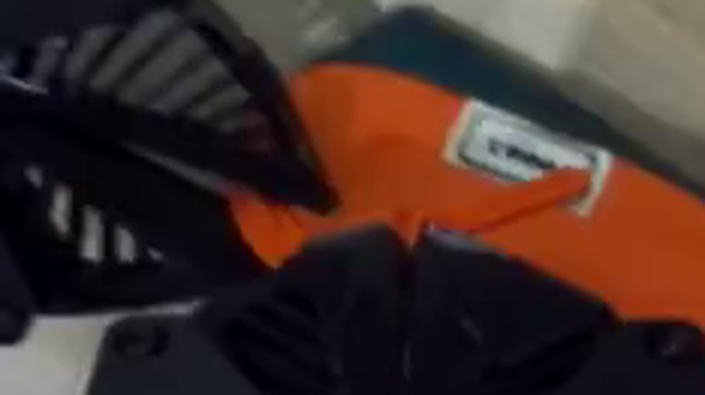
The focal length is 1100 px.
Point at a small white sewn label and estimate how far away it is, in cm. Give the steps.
Position in the image: (501, 146)
Opposite edges: (452, 127), (603, 186)
Size in pixels = sqrt((603 - 452)^2 + (186 - 127)^2) = 162 px
Actual size ≈ 3.8 cm
Depth = focal length * actual size / size in pixels = 1100 * 3.8 / 162 = 25.8 cm
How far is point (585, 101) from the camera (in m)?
0.303
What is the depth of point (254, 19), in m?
0.312
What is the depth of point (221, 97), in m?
0.227
